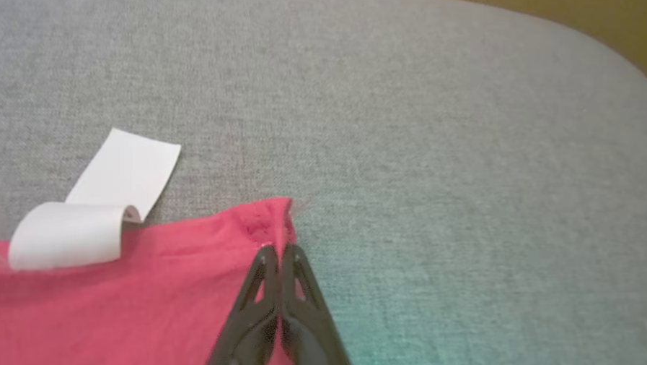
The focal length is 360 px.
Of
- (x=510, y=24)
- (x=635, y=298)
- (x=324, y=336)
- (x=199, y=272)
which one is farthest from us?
(x=510, y=24)

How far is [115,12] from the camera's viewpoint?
155 millimetres

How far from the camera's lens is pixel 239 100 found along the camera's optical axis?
5.64 inches

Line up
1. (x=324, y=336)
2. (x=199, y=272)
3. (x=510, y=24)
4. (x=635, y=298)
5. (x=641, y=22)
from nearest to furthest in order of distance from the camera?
(x=324, y=336)
(x=199, y=272)
(x=635, y=298)
(x=510, y=24)
(x=641, y=22)

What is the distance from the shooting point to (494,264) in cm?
13.5

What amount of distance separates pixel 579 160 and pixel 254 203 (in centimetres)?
15.4

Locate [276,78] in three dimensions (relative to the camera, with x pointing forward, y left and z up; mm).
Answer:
(156, 20, 44)

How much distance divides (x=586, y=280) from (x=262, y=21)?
17.5 cm

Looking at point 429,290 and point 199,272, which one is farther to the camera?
point 429,290

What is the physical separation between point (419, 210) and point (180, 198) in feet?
0.284

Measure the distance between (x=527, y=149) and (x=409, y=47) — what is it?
74 millimetres

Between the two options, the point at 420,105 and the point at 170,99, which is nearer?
the point at 170,99

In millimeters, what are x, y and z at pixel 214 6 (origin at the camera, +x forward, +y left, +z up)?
(175, 52, 84)

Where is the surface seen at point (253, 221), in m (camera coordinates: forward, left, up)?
(0.109, 0.022, -0.012)

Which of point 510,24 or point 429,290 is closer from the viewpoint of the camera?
point 429,290

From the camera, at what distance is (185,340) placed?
85 mm

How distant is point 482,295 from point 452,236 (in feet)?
0.074

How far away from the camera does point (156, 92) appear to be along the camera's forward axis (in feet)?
0.442

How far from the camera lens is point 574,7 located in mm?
338

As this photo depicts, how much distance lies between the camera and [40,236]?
8.2cm

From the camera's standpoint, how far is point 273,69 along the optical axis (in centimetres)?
15.9

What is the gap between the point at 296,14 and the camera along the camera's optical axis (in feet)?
0.614

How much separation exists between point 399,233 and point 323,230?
0.093ft
